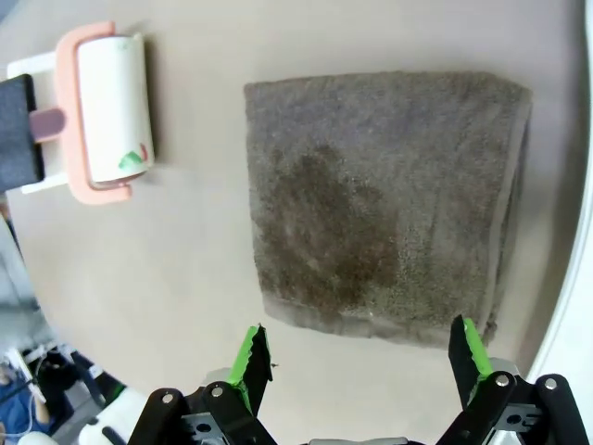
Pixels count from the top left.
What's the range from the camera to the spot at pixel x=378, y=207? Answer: Looks like 17.7 cm.
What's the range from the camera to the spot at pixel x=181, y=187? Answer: Looks like 24.9 cm.
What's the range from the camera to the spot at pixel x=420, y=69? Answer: Looks like 15.2 cm.
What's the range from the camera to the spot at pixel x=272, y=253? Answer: Looks like 21.8 cm.
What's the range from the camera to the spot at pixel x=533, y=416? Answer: Looks like 7.3 cm.
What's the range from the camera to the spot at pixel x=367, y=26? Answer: Looks like 15.5 cm.
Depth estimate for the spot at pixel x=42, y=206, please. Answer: It's 38.7 cm away.
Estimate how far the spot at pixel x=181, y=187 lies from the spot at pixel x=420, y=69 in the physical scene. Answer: ~18.6 cm
